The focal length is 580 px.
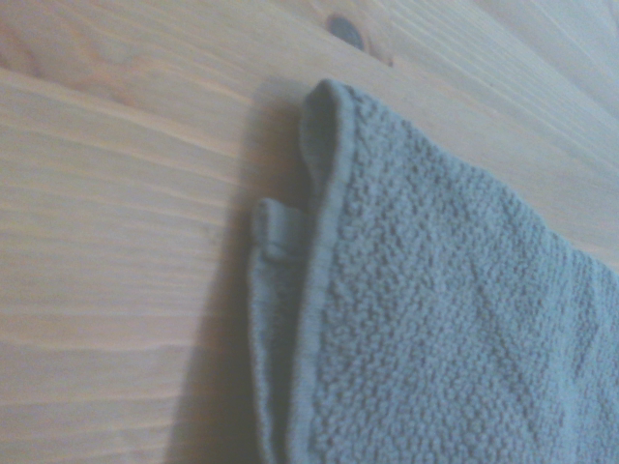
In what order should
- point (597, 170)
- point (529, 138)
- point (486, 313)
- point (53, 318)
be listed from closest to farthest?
point (53, 318) < point (486, 313) < point (529, 138) < point (597, 170)

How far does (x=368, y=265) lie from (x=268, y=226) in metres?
0.031

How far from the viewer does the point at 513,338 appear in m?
0.210

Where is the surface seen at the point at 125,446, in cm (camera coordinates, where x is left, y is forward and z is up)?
(3.8, 12.2, -4.3)

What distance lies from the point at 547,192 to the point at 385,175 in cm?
17.4

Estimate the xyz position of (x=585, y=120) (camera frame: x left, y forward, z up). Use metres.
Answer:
(-0.179, 0.380, 0.077)

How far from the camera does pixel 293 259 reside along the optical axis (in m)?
0.156

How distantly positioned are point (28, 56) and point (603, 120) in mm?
392

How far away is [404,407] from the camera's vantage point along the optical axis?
0.541 feet

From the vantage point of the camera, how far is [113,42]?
136 millimetres

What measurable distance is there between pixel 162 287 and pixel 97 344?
2.0 cm

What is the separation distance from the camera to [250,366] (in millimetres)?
149

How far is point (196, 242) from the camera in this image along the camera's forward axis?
0.471ft

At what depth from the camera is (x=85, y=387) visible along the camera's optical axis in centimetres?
11.8

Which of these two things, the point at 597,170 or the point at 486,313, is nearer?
the point at 486,313

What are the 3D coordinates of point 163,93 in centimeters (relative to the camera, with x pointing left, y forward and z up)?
(3.5, 14.4, 3.6)

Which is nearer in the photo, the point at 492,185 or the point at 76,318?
the point at 76,318

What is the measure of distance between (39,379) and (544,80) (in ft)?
1.036

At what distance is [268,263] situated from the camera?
0.500 ft

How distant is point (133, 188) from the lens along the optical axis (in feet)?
0.438

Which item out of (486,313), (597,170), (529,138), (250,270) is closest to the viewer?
(250,270)

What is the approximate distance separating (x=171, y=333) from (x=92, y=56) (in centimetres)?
6.5

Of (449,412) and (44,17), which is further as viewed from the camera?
(449,412)
